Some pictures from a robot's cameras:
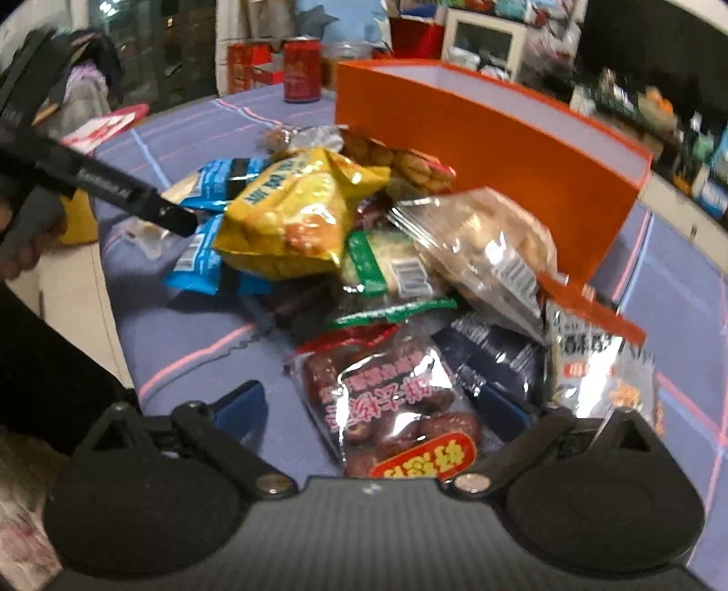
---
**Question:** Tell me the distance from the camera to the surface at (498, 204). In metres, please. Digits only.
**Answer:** 0.181

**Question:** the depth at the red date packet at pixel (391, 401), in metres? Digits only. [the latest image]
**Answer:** 0.132

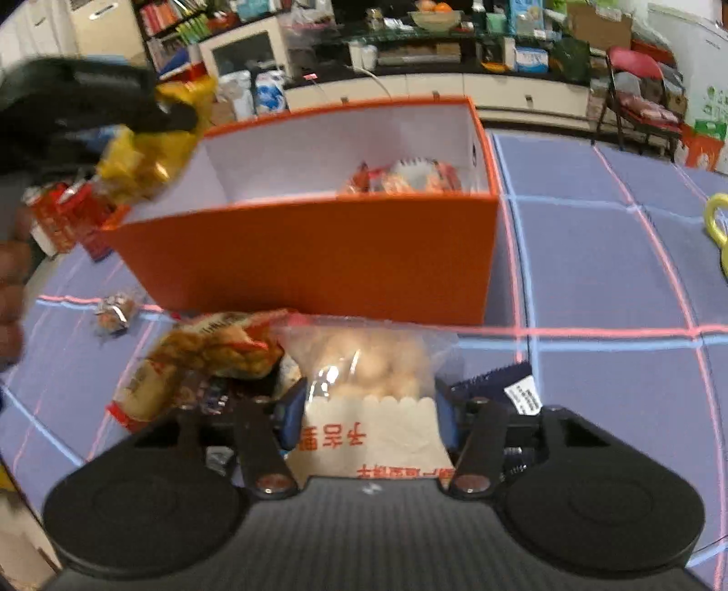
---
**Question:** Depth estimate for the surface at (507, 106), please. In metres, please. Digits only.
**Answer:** 1.220

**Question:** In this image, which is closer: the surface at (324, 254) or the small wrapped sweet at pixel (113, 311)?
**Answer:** surface at (324, 254)

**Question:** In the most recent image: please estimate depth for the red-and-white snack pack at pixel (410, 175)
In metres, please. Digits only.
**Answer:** 0.224

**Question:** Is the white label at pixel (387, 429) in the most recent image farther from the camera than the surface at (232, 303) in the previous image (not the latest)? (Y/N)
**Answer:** N

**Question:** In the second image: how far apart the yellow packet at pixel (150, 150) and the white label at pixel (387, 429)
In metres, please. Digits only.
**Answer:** 0.186

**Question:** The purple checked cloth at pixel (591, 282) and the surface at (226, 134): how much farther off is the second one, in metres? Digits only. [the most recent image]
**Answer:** 0.075

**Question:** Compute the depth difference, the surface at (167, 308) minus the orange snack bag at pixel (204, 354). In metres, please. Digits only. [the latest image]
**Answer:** 0.112

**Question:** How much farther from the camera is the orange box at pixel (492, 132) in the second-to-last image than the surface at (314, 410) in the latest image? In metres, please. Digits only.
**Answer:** 0.094

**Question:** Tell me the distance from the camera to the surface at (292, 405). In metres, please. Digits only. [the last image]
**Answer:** 0.102

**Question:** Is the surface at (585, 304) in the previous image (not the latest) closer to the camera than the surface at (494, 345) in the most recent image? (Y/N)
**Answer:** Y

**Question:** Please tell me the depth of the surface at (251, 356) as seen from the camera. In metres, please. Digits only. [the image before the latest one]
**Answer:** 0.172

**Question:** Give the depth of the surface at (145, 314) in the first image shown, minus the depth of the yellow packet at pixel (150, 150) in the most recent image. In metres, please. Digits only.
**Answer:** 0.038

